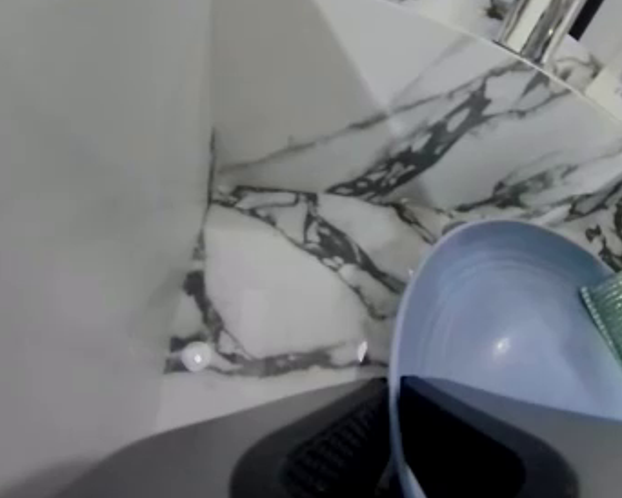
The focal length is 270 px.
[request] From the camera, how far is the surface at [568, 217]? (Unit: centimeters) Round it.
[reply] 21 centimeters
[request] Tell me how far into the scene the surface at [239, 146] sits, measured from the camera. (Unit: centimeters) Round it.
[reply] 17 centimeters
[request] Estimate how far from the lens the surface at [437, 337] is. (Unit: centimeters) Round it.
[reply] 13 centimeters
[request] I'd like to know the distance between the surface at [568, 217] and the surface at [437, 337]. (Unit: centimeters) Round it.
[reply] 24 centimeters
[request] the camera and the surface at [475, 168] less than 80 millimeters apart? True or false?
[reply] false
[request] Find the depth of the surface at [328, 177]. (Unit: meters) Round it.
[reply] 0.19 meters
